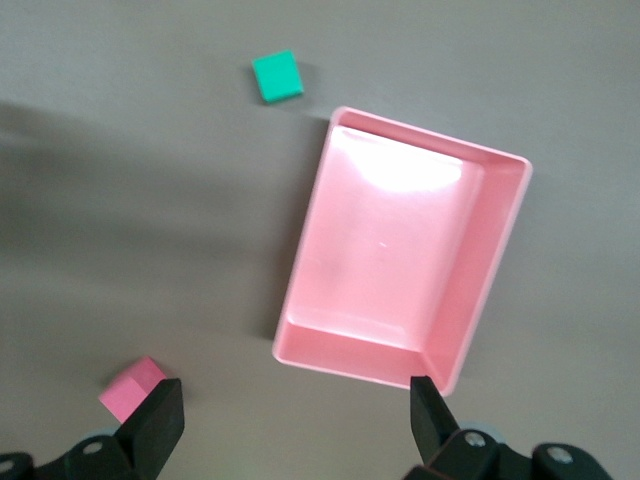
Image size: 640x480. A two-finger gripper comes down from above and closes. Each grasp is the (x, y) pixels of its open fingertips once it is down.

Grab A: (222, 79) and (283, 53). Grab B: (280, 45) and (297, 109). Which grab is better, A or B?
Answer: B

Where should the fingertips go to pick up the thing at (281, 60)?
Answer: [[253, 88], [305, 72]]

